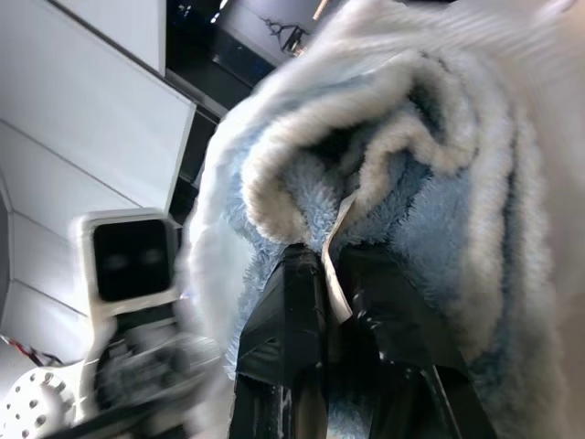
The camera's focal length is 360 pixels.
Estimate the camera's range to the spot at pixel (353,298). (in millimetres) 67
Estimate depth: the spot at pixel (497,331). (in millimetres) 72
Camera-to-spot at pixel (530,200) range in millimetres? 73
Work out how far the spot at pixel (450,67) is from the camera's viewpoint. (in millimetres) 75
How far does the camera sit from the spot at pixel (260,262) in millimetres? 94
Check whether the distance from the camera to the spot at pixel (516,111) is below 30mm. No
